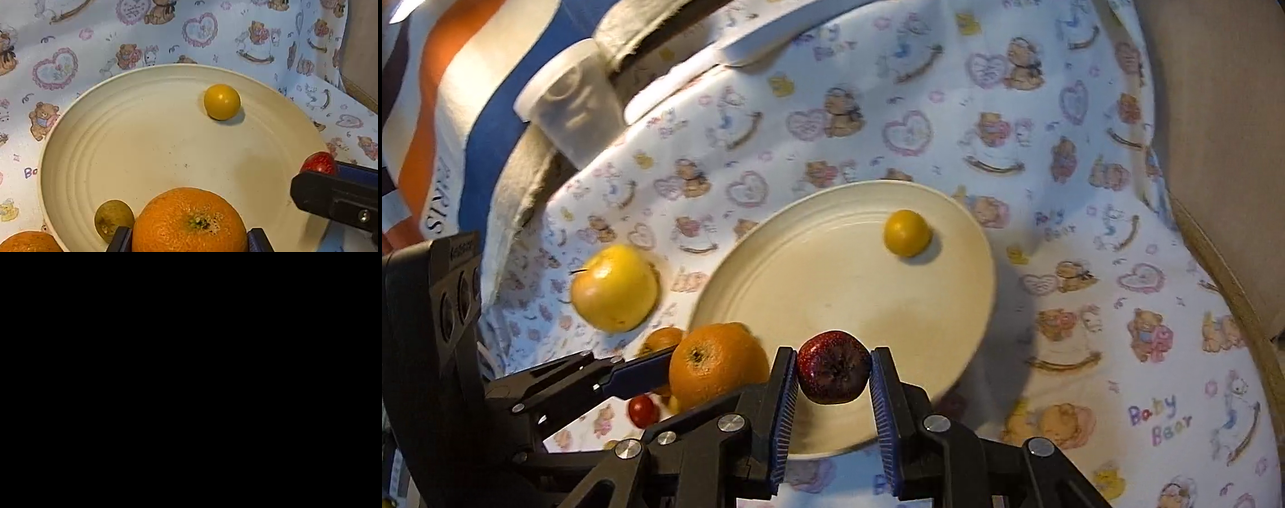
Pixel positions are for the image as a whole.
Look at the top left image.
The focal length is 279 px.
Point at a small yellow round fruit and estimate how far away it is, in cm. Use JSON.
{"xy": [222, 102], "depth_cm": 21.2}
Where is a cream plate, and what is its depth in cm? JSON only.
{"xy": [143, 149], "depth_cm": 20.0}
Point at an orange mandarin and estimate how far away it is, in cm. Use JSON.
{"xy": [189, 241], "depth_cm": 10.0}
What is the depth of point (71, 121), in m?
0.191
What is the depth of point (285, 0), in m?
0.245
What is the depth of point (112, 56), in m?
0.206
